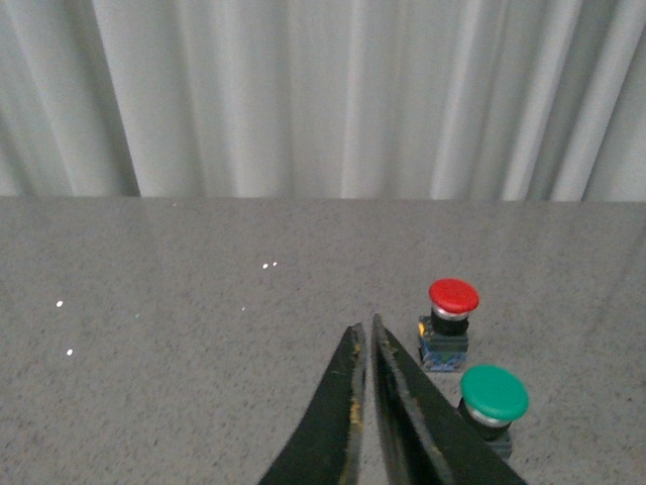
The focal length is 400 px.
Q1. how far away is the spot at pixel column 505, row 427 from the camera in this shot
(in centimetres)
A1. About 24 centimetres from the camera.

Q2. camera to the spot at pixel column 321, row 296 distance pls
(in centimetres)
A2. It's roughly 43 centimetres from the lens.

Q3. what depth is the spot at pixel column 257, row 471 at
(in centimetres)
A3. Close to 27 centimetres.

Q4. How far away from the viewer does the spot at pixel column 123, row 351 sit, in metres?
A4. Its depth is about 0.36 metres.

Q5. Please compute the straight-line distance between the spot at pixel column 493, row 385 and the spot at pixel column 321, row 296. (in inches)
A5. The distance is about 9 inches.

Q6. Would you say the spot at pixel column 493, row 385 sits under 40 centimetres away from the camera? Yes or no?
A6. Yes

